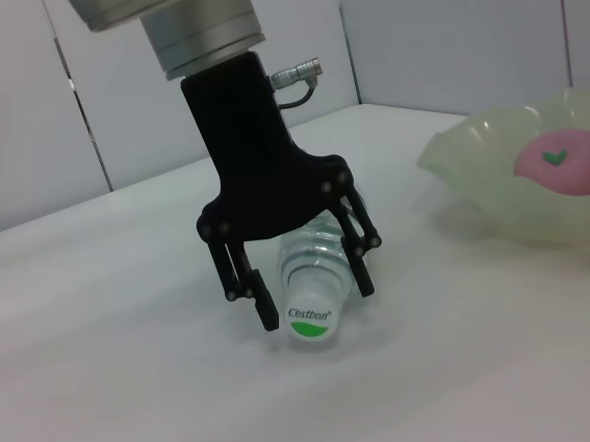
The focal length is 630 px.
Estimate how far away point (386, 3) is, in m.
0.84
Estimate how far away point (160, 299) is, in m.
0.51
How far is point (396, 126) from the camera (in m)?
0.81
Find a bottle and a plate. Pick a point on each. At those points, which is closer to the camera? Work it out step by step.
Bottle: at (314, 277), depth ≈ 37.3 cm
Plate: at (476, 167), depth ≈ 51.9 cm
Compare the depths: 37.3 < 51.9
Closer: bottle
